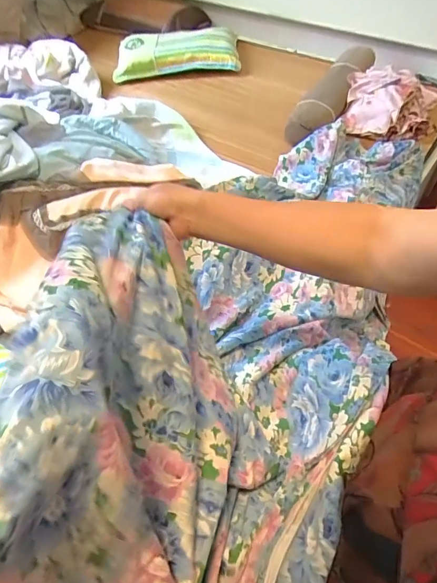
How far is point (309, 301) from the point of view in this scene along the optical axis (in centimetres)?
78.1

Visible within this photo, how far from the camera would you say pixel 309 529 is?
50.0 centimetres

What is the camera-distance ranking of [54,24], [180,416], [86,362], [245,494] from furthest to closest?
[54,24] > [245,494] > [180,416] > [86,362]

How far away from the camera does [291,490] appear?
0.545 meters

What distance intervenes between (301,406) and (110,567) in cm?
41.8

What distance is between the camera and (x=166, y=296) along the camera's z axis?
47.6 cm

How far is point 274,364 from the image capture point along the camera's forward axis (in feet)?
2.358

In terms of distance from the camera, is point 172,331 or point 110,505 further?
point 172,331

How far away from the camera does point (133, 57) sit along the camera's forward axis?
151.5cm

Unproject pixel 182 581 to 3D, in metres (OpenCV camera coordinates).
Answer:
(-0.039, 0.310, 0.417)

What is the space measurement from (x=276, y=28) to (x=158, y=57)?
52.1cm

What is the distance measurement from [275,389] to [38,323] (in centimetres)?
50.6

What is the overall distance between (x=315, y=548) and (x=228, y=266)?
502 millimetres

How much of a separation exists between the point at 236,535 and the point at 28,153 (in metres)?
0.836

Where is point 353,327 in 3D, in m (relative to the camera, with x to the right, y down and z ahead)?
(0.348, 0.093, 1.030)

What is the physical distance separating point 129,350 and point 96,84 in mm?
1253

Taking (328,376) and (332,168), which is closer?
(328,376)

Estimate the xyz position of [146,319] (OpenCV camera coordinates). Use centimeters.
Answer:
(-8.1, 3.2, 43.9)

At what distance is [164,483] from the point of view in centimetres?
43.3

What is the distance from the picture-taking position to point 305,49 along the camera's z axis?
5.543ft

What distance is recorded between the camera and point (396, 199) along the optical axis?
40.07 inches

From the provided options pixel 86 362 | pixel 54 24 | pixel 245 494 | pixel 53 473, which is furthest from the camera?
pixel 54 24

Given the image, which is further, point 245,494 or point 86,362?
point 245,494
